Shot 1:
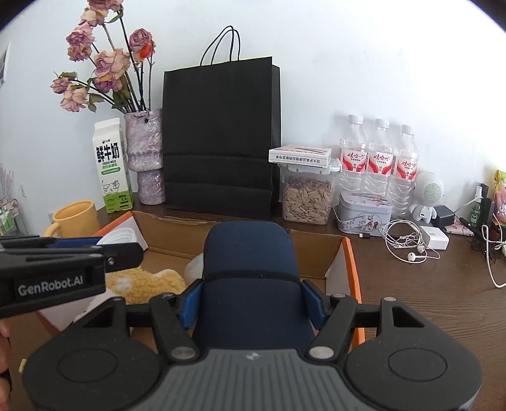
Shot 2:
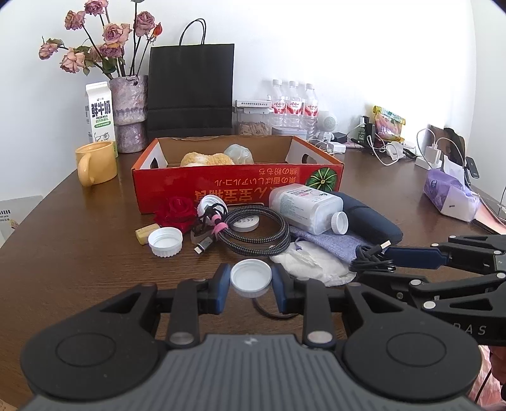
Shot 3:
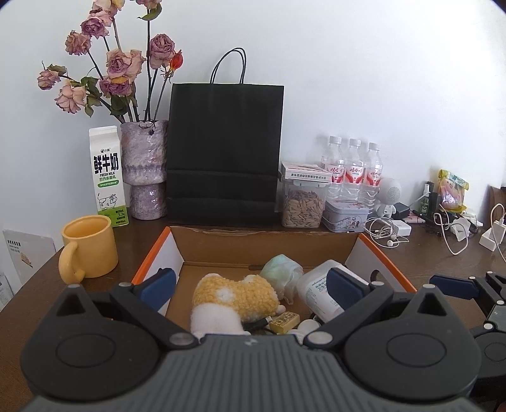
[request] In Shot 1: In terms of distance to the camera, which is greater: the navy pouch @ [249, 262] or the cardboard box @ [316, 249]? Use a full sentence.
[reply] Of the pair the navy pouch @ [249, 262] and the cardboard box @ [316, 249], the one farther out is the cardboard box.
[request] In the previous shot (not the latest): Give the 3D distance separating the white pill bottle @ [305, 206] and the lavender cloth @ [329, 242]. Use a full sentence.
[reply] Measured point to point, the white pill bottle @ [305, 206] and the lavender cloth @ [329, 242] are 52mm apart.
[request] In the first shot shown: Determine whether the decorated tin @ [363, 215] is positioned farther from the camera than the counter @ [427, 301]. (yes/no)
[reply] yes
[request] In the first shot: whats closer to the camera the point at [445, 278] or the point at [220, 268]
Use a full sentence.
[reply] For the point at [445, 278] versus the point at [220, 268], closer to the camera is the point at [220, 268].
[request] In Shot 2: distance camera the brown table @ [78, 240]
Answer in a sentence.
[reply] The distance between the camera and the brown table @ [78, 240] comes out to 259mm.
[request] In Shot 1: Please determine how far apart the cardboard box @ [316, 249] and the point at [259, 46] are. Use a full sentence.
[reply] The distance of the cardboard box @ [316, 249] from the point at [259, 46] is about 469mm.
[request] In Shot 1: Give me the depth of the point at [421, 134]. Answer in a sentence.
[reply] The distance between the camera and the point at [421, 134] comes out to 412mm.
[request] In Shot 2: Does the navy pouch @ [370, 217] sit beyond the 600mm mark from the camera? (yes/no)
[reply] no
